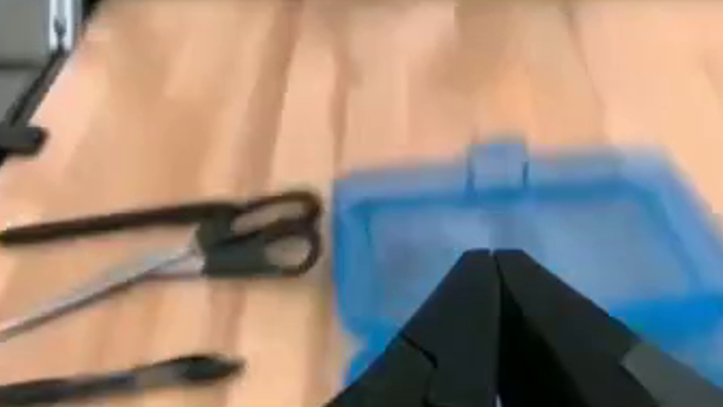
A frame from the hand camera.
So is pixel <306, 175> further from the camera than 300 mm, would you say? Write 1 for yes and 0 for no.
1

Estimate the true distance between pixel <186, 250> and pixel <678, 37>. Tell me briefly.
My estimate is 434 mm.

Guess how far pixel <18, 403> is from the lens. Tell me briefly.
That's 358 mm.

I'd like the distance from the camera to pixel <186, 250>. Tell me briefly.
About 413 mm from the camera.

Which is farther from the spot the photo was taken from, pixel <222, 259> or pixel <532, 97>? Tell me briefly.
Pixel <532, 97> is farther.

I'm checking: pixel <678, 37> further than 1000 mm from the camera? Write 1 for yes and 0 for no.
0

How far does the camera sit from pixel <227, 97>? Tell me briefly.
Looks like 527 mm.

